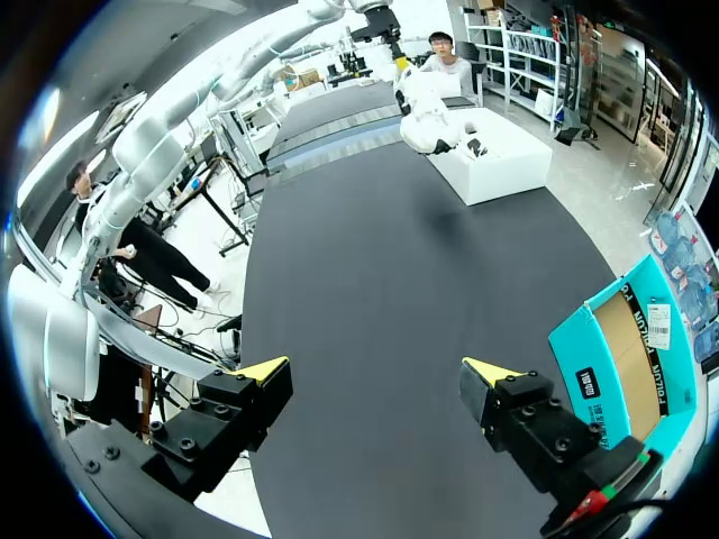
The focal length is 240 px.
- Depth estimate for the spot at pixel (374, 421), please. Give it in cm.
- Roughly 37.3 centimetres.
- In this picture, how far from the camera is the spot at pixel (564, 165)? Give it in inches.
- Roughly 68.9 inches.
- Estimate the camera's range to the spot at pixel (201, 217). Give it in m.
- Roughly 2.731 metres.
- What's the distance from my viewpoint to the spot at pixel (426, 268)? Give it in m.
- Roughly 0.520 metres.
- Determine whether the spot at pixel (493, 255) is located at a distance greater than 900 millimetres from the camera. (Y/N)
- N.
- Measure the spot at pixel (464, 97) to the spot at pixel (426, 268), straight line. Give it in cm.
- Roughly 138.5 centimetres.
